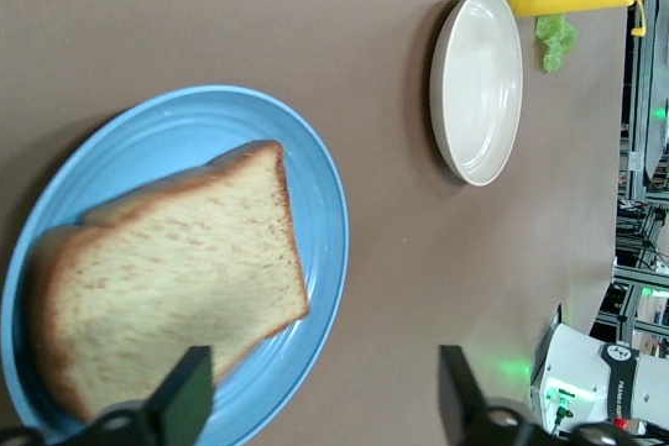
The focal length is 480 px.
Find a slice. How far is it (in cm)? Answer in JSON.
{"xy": [186, 262], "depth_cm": 22.9}
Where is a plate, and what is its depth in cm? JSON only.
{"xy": [477, 59], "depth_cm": 51.5}
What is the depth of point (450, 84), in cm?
47.2
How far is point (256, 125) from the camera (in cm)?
27.3
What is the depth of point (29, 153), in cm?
19.4
